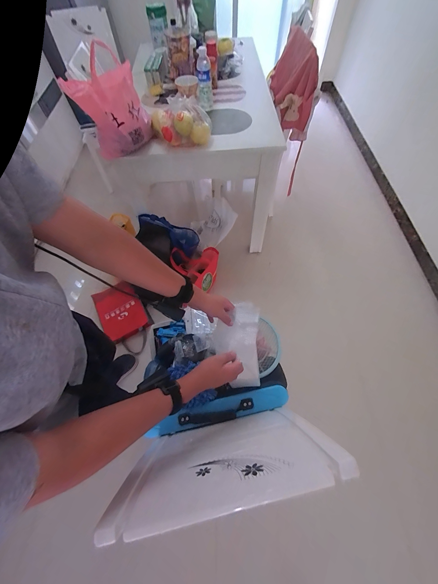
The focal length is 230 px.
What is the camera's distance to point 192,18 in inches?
54.02

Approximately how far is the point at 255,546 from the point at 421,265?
6.134 feet

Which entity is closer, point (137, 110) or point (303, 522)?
point (137, 110)

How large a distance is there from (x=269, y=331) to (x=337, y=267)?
3.163ft

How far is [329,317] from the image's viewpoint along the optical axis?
1.587 metres

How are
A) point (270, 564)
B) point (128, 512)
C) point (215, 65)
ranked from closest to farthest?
1. point (128, 512)
2. point (270, 564)
3. point (215, 65)

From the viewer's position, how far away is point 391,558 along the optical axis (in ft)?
3.471

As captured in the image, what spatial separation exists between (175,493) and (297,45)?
1.750 m

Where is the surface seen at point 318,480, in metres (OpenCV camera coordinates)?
(0.138, 0.262, 0.326)

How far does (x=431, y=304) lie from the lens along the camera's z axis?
1.426m

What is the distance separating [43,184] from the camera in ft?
0.945

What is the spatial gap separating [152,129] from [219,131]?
0.302 meters

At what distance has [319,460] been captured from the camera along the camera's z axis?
35.8cm

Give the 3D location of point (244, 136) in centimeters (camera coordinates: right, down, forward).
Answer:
(11.7, -70.3, 106.0)

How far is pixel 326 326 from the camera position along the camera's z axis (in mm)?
1598

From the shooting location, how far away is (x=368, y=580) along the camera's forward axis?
3.346ft

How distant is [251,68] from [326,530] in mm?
2483

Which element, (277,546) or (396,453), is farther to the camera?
(396,453)

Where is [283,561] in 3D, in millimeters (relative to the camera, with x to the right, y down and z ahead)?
(296, 1244, 1084)

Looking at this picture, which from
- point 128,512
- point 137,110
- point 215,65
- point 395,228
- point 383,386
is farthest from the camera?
point 395,228

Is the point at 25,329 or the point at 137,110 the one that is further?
the point at 137,110

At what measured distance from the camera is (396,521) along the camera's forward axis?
1138 mm

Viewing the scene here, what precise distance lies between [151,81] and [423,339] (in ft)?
7.012
